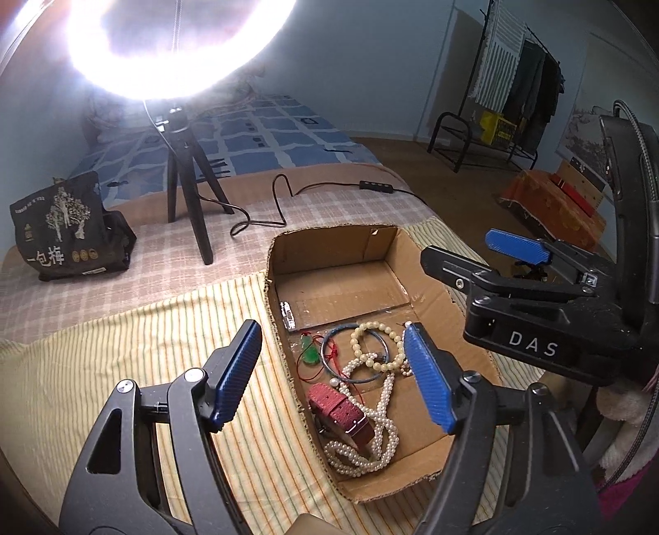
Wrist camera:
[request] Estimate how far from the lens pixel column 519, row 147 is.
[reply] Approx. 1.804 m.
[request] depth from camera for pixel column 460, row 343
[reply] Approx. 0.229 m.
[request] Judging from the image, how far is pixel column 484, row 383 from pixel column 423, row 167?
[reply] Approx. 1.686 m.
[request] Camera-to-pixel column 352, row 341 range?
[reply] Approx. 0.249 m.
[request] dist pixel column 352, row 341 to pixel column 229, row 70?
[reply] Approx. 0.323 m.
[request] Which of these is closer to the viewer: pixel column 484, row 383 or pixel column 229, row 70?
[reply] Pixel column 484, row 383.
